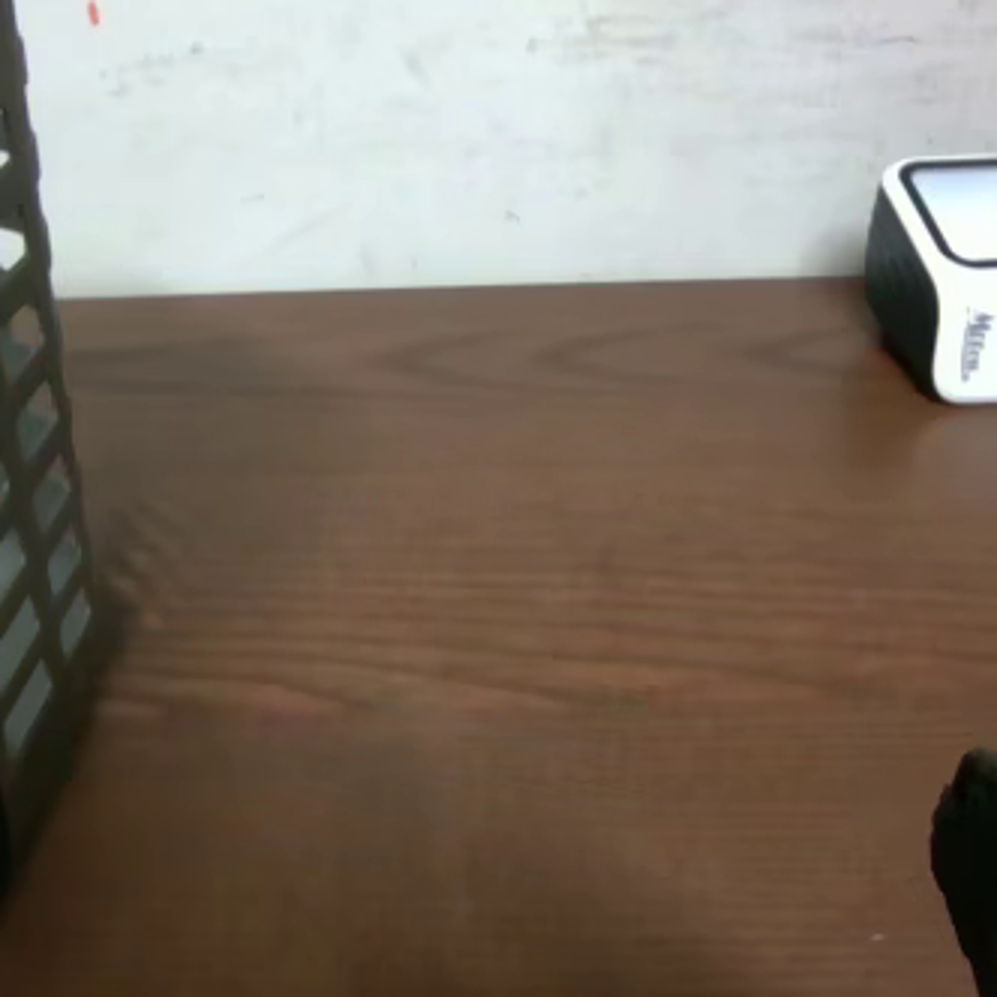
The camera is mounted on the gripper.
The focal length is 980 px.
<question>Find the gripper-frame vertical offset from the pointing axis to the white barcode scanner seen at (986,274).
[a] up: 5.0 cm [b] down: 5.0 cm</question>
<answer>[b]</answer>
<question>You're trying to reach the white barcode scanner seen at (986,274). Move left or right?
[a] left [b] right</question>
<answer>[b]</answer>
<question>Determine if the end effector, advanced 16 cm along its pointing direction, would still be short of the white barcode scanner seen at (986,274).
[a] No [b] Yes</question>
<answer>[b]</answer>
